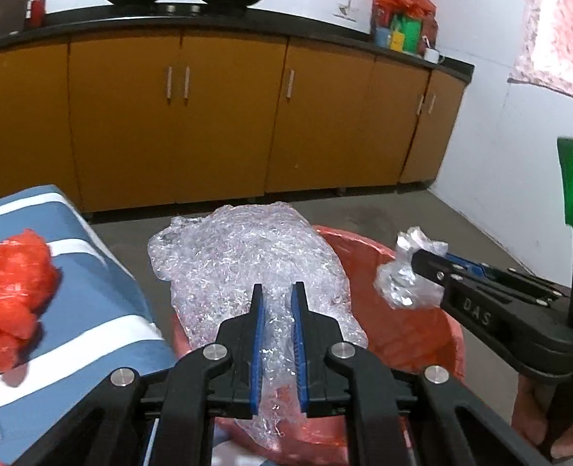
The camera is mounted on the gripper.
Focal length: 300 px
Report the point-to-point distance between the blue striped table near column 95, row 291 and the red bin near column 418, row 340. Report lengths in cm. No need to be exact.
Around 34 cm
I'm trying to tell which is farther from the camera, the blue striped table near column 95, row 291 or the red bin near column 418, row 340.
The red bin
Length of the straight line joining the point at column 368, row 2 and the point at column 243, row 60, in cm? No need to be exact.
Around 118 cm
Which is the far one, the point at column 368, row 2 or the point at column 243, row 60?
The point at column 368, row 2
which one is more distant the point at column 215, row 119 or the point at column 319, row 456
The point at column 215, row 119
